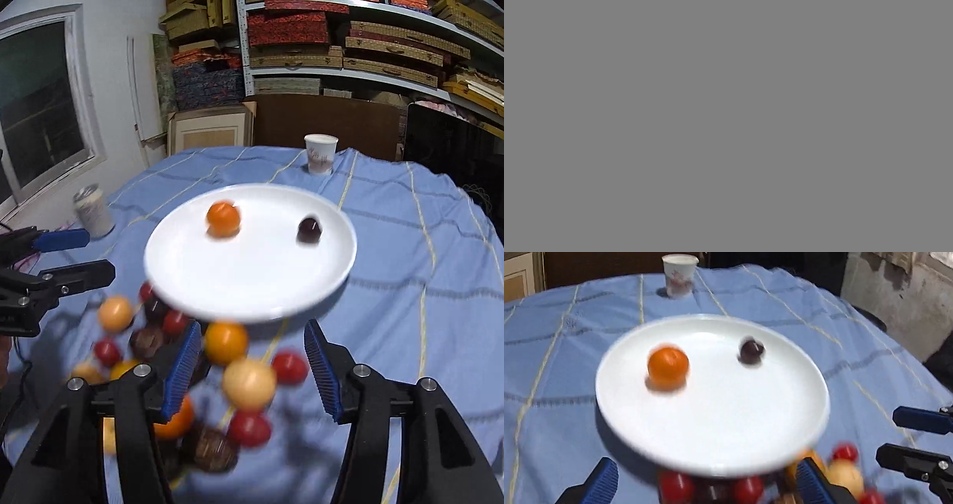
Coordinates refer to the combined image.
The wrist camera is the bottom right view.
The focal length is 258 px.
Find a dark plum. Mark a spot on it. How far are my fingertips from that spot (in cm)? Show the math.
Where the fingertips would meet: pixel (705, 460), depth ≈ 13.1 cm
Dark plum: pixel (751, 350), depth ≈ 32.8 cm
Ahead = object depth − fingertip depth = 32.8 − 13.1 = 19.7 cm
Right of the fingertips ≈ 5.8 cm
Down from the fingertips ≈ -9.1 cm
Straight-line distance = √(ahead² + right² + down²) = √(19.7² + 5.8² + (-9.1)²) = 22.5 cm
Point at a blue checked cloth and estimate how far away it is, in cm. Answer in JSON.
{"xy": [542, 386], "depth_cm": 28.8}
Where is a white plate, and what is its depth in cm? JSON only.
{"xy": [731, 419], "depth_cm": 26.6}
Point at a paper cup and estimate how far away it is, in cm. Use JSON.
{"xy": [680, 276], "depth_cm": 47.4}
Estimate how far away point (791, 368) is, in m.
0.322
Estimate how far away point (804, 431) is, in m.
0.237
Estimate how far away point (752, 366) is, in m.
0.335
